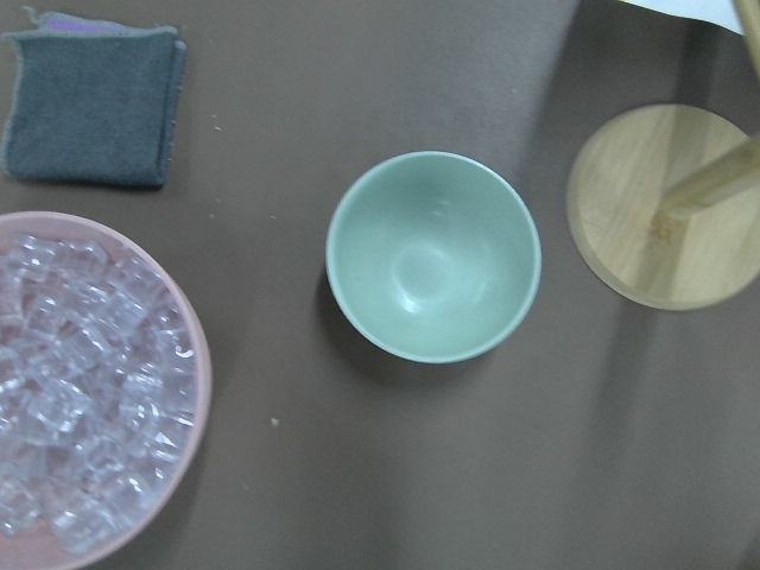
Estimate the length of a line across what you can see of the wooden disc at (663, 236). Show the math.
Physical size: about 14.9 cm
Opposite edges: (663, 105), (663, 308)
Apparent size = 308 - 105 = 203 px
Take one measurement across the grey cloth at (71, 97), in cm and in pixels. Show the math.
Physical size: about 12.5 cm
Opposite edges: (14, 94), (176, 104)
Apparent size = sqrt((176 - 14)^2 + (104 - 94)^2) = 162 px
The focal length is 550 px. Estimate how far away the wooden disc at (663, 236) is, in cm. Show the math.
Distance = focal length * physical size / apparent size = 550 * 14.9 / 203 = 40.4 cm
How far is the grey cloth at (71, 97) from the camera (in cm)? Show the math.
Distance = focal length * physical size / apparent size = 550 * 12.5 / 162 = 42.4 cm
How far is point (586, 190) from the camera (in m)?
0.396
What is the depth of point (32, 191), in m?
0.418
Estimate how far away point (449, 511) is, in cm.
38.0
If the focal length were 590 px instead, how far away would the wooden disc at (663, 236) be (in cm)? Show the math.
Distance = focal length * physical size / apparent size = 590 * 14.9 / 203 = 43.3 cm
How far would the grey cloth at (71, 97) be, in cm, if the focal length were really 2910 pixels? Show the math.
Distance = focal length * physical size / apparent size = 2910 * 12.5 / 162 = 224.5 cm
